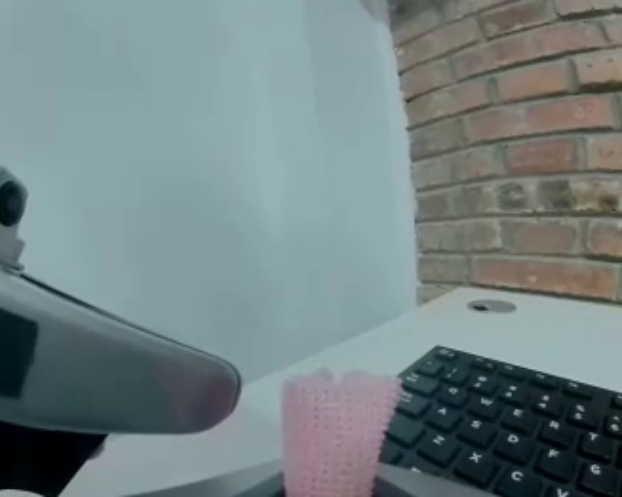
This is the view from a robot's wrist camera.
(1) Tell me the distance between the camera and the spot at (562,324). No need to be exact.
Solution: The spot at (562,324) lies at roughly 25cm from the camera.
(2) Tell which is farther away: the spot at (524,345) or the spot at (360,208).
Solution: Of the pair the spot at (524,345) and the spot at (360,208), the one farther out is the spot at (360,208).
(3) I need to know which of the spot at (324,341) and the spot at (421,404) is farther from the camera.
Solution: Of the spot at (324,341) and the spot at (421,404), the camera is farther from the spot at (324,341).
(4) distance camera the spot at (369,242)
No need to be exact.
Solution: As far as I can tell, the spot at (369,242) is 51cm from the camera.
(5) distance from camera to the spot at (459,126)? No need to be exact.
Solution: The distance from the camera to the spot at (459,126) is 46cm.
(6) What distance is there between the spot at (421,404) and the spot at (369,242)? No need to be exact.
Solution: The estimated distance from the spot at (369,242) to the spot at (421,404) is 39cm.
